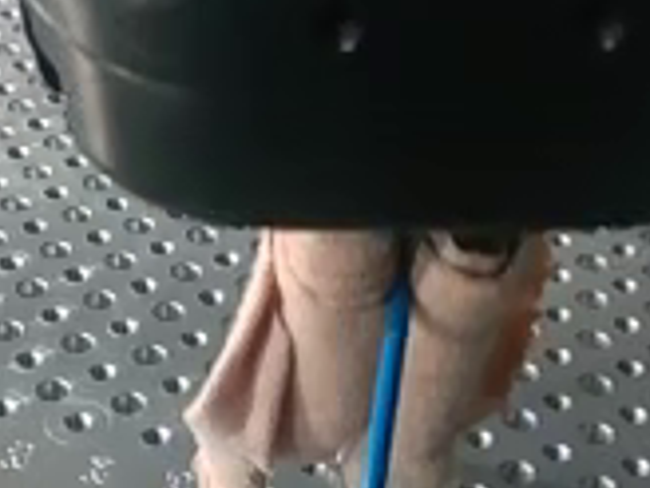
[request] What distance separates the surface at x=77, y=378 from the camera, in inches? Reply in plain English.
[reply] 12.3 in or so.
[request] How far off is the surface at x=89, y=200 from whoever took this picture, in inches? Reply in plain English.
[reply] Looks like 15.1 in.
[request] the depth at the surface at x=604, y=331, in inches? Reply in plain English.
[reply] It's about 13.7 in away.
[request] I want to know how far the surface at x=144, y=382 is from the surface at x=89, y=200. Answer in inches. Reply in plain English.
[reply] My estimate is 3.6 in.
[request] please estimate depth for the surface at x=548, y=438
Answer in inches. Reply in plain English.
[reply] Looks like 12.1 in.
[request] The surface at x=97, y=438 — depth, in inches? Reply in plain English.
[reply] It's about 11.6 in away.
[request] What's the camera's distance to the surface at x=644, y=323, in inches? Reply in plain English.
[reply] The surface at x=644, y=323 sits about 13.9 in away.
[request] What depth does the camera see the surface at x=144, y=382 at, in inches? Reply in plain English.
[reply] The depth is 12.3 in.
